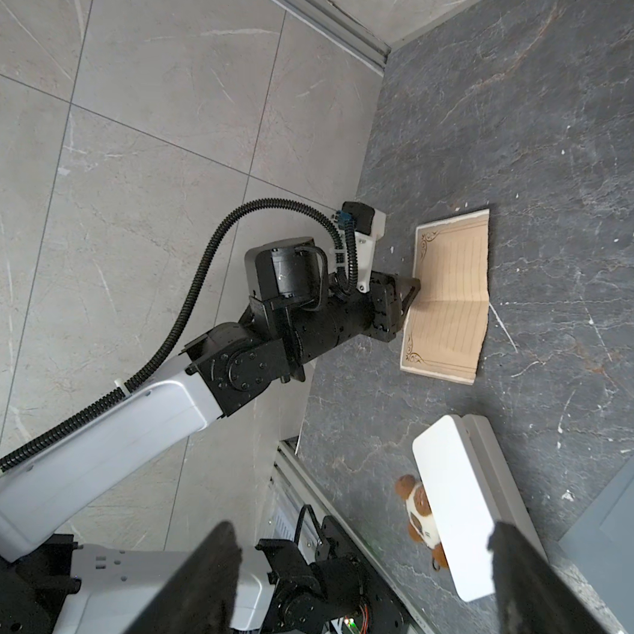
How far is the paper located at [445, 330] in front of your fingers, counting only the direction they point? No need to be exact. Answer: Along the gripper's pointing direction, the paper located at [445, 330] lies ahead of the fingertips by 0.37 m.
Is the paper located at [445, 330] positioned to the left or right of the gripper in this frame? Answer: Horizontally, the paper located at [445, 330] is offset from the gripper to the right.
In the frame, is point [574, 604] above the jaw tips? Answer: No.
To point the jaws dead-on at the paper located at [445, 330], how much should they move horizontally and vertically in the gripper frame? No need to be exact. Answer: The sideways and vertical offset from the gripper's axis to the paper located at [445, 330] is 0.09 m to the right and 0.15 m down.
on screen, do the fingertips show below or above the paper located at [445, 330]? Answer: The fingertips appear below the paper located at [445, 330] in the picture.
